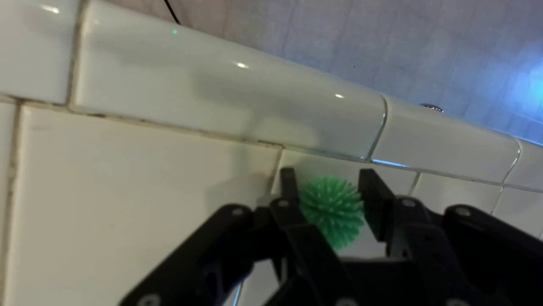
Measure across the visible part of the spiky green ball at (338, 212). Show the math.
True span ~ 3.5 cm
Endpoints: (310, 181), (358, 233)
Apparent span = sqrt((358 - 310)**2 + (233 - 181)**2) = 71 px
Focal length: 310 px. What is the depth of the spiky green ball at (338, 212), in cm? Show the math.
Depth = focal length * true span / apparent span = 310 * 3.5 / 71 = 15.3 cm
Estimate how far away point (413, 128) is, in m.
0.20
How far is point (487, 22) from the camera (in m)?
1.47
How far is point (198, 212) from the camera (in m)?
0.16
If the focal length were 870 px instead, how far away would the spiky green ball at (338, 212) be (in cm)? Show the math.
Depth = focal length * true span / apparent span = 870 * 3.5 / 71 = 42.9 cm
